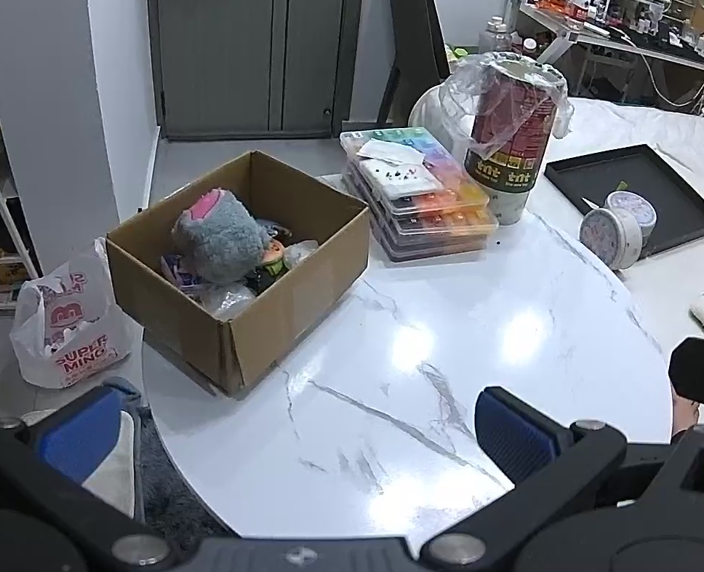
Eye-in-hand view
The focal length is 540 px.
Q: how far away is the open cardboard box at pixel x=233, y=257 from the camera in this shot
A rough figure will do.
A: 0.5 m
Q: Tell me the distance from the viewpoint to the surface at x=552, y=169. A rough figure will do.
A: 1.3 m
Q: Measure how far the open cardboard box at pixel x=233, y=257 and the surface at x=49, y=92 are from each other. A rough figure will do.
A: 0.8 m
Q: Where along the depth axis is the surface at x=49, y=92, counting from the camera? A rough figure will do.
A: 1.0 m
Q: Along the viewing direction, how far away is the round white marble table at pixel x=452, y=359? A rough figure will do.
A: 0.5 m
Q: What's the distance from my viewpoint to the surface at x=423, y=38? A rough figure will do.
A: 1.7 m
